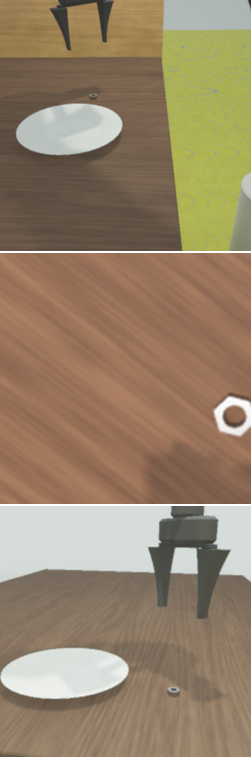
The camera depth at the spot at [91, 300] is 285 millimeters.
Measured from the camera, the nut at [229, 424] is 281 millimeters away.
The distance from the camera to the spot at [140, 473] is 300 millimeters.
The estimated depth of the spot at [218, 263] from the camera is 271 millimeters.
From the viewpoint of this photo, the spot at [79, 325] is 289 millimeters away.
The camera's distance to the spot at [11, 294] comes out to 292 millimeters.
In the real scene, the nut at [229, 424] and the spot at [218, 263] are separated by 72 millimeters, point to point.
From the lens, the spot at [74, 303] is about 287 millimeters away.
